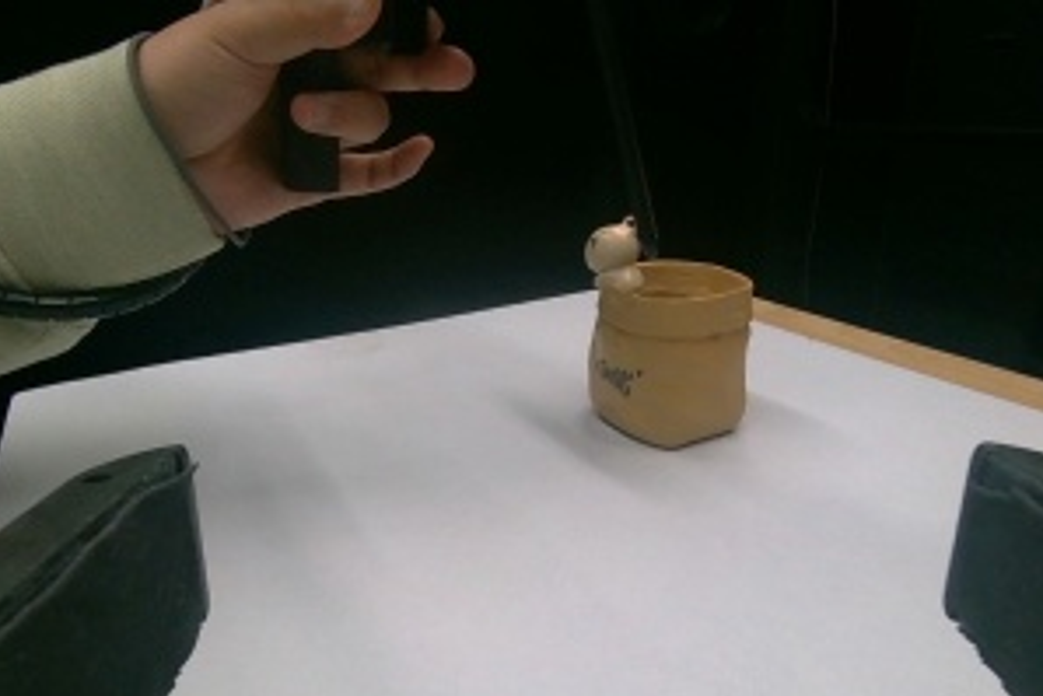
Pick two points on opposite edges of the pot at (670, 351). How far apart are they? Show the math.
True size ≈ 7.5 cm
Edges: (593, 337), (747, 337)
Apparent size = 747 − 593 = 154 px
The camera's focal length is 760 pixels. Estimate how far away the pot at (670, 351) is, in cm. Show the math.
Distance from the camera = focal length × true size / apparent size = 760 × 7.5 / 154 = 37.0 cm
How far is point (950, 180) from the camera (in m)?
1.334
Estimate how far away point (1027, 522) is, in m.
0.076
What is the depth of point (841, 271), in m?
1.478
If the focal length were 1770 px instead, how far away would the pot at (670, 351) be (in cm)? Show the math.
Distance from the camera = focal length × true size / apparent size = 1770 × 7.5 / 154 = 86.2 cm
